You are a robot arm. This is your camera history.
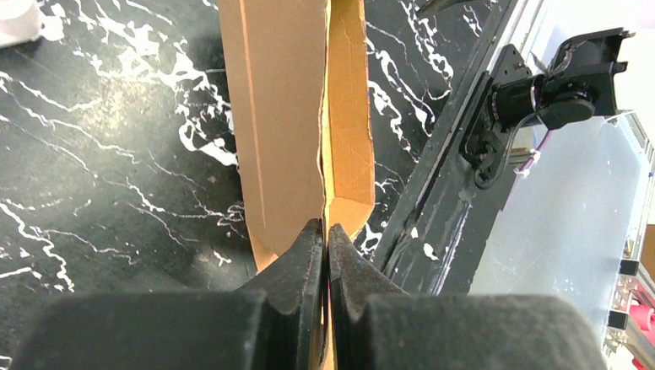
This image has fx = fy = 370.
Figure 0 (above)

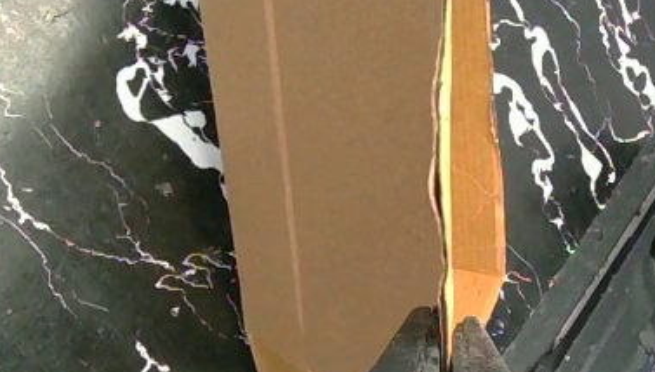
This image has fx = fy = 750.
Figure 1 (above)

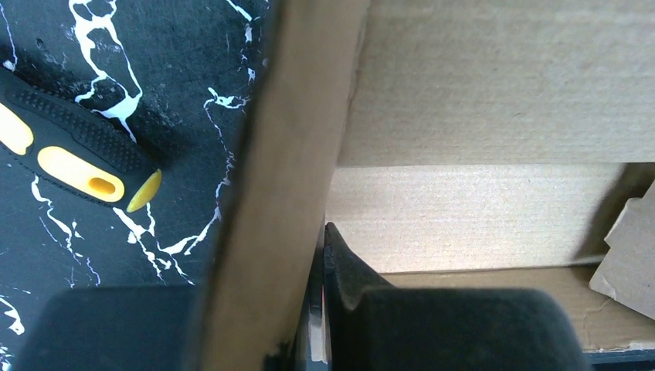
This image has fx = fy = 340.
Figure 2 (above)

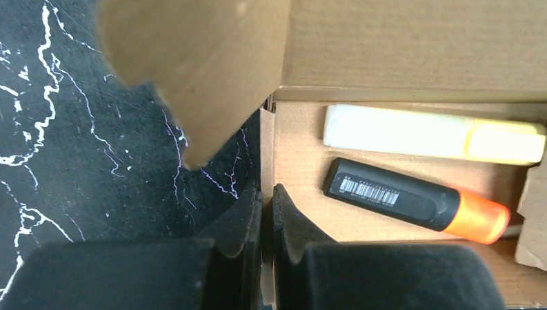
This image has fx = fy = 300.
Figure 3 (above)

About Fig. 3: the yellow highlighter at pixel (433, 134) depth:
15.1 cm.
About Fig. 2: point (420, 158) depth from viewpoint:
14.5 cm.
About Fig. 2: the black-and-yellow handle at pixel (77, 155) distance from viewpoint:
11.7 cm.
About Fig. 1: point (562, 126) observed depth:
41.3 cm.
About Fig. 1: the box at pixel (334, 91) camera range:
19.8 cm.
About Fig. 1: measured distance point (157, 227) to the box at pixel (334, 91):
12.1 cm.
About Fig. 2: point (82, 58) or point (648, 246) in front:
Point (82, 58).
